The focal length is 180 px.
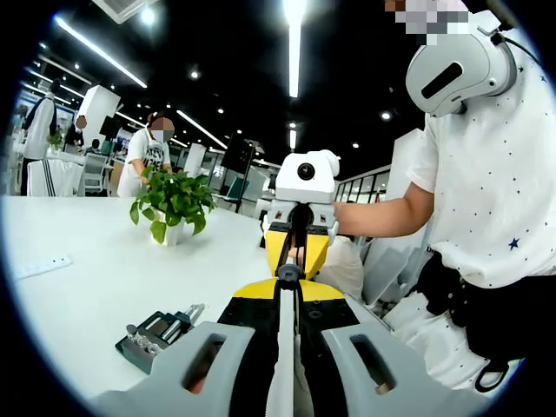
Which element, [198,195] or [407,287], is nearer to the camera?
[198,195]

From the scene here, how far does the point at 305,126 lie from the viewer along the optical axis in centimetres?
398.9

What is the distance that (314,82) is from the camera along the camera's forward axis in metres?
2.492

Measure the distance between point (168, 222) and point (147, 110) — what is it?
243.99 inches

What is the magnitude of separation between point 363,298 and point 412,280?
2.303ft

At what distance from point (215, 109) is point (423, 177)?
4.920 meters

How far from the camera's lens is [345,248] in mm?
1007

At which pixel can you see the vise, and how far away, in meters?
[156, 334], 0.187 meters

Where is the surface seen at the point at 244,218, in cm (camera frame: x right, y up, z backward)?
(-38.2, -15.1, -171.6)

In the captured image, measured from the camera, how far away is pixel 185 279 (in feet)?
1.460

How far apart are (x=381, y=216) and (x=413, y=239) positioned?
6.391 feet

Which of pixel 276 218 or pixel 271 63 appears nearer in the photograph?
pixel 276 218

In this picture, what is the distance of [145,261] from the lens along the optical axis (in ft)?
1.406

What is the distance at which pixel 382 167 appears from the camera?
426.9 cm

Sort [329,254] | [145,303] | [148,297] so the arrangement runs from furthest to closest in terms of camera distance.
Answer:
[329,254] → [148,297] → [145,303]

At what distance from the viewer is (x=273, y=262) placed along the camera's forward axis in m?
0.141

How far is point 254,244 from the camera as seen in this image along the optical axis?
3.290 feet

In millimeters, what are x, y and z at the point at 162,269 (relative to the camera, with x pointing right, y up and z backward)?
(-367, -201, -433)
